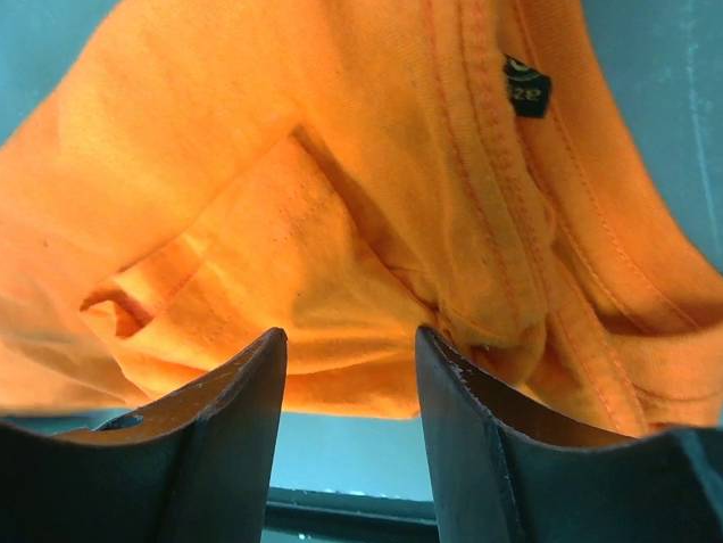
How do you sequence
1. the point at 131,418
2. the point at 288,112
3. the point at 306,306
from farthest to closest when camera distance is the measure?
the point at 306,306 → the point at 288,112 → the point at 131,418

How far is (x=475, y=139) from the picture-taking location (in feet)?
0.320

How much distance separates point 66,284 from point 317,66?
7.15 inches

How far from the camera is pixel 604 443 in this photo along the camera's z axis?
2.47 inches

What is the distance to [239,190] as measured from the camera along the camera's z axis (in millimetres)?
142

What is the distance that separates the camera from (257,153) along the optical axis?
134mm

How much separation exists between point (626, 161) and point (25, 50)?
215mm

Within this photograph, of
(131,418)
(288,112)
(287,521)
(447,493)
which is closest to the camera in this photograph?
(131,418)

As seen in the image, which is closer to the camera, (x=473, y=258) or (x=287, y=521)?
(x=473, y=258)

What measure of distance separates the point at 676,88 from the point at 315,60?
3.18 inches

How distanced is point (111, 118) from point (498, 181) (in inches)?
4.70

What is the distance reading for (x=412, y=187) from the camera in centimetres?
11.2

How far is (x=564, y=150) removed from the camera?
0.354 feet

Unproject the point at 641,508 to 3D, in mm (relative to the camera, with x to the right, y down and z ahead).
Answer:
(24, 20, 38)

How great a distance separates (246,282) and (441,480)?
0.292 ft

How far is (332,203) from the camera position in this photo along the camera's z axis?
12.6 cm

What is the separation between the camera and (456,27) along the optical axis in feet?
0.289

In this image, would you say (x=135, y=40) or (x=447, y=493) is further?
(x=135, y=40)

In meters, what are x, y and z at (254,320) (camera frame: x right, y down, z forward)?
(-0.039, 0.018, 0.160)

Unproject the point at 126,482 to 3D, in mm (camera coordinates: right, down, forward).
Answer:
(-26, 24, 49)

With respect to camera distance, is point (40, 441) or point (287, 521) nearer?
point (40, 441)

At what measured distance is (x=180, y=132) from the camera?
138mm

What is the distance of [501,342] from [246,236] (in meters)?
0.085
